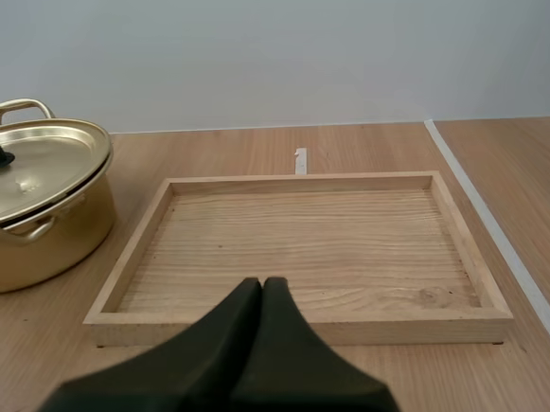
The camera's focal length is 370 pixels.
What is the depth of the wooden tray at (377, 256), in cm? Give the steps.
True span: about 26.1 cm
Edge pixels: (116, 262), (481, 256)
Span in pixels = sqrt((481 - 116)^2 + (262 - 256)^2) = 365 px
Distance from the camera = focal length * true span / span in pixels = 370 * 26.1 / 365 = 26.5 cm
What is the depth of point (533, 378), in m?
0.211
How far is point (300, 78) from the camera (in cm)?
44.7
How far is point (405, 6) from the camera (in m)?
0.398
